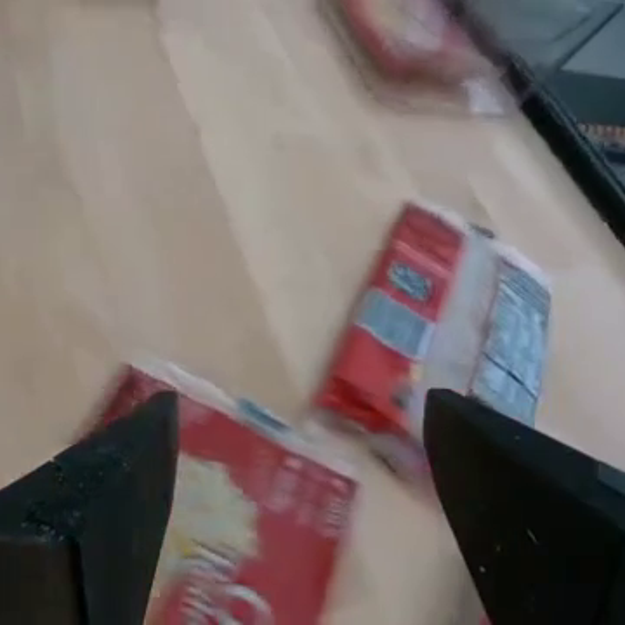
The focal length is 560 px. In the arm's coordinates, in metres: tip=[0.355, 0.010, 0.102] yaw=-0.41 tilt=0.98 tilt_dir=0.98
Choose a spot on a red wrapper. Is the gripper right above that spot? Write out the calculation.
Red wrapper: at (264, 495)
Where the gripper would land: (199, 533)
Error right in the picture ≈ 0.023 m
Error up in the picture ≈ 0.014 m
Picture right, in the arm's axes = (cos(yaw), sin(yaw)) = (cos(-0.41), sin(-0.41)) = (0.917, -0.399)
Picture up, in the arm's axes = (-sin(yaw), cos(yaw)) = (0.399, 0.917)
Move = error right * picture right + error up * picture up = 0.023 * (0.917, -0.399) + 0.014 * (0.399, 0.917) = (0.027, 0.004) m
Target = tip + move = (0.355, 0.010) + (0.027, 0.004) = (0.382, 0.014) m
Length of the move = sqrt(0.027^2 + 0.004^2) = 0.027 m
Lined up (within 0.02 m)? 0.027 >= 0.02, so no
